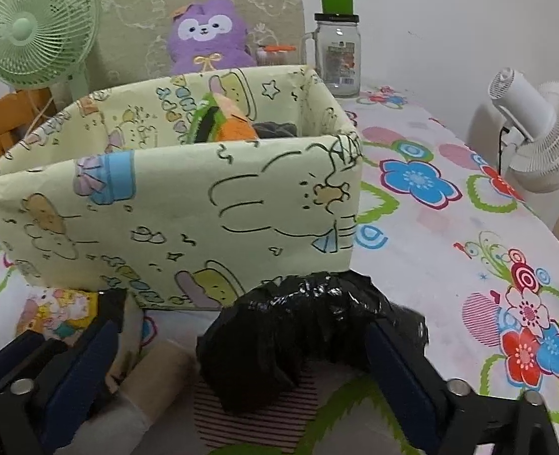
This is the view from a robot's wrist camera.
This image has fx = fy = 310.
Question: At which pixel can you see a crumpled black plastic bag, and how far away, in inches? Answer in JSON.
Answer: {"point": [293, 338], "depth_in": 4}

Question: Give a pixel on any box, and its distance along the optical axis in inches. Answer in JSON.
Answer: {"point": [167, 212], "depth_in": 4}

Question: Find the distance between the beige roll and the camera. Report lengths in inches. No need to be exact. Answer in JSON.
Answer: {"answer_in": 5}

